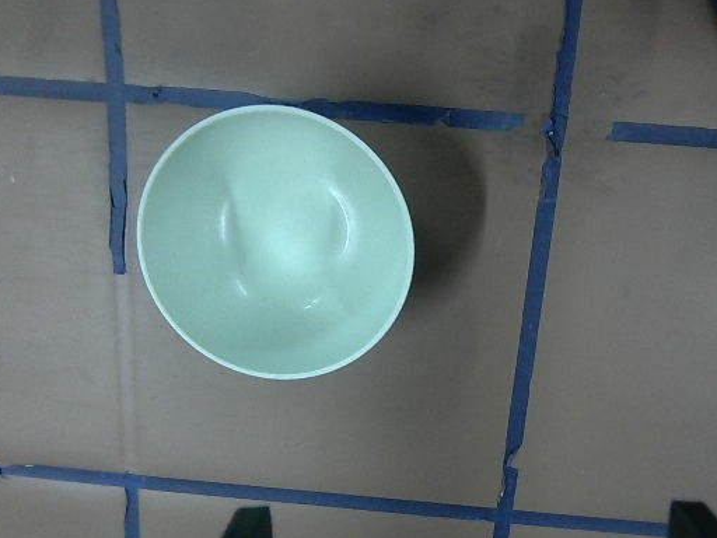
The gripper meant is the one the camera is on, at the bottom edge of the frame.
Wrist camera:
fingertips to the green bowl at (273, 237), forward component along the gripper's axis only, in inches? Reply in plain English.
The axial distance from the jaws to the green bowl is 8.1 in.
side-to-side offset of the green bowl from fingertips
(in inches) Reply in plain English.
The side-to-side move that centers the gripper on the green bowl is 3.6 in to the left.
To line the tool tip up with the green bowl, do you move up or down in the image? Reply in plain English.
In image space, the end effector points at the green bowl after moving up.
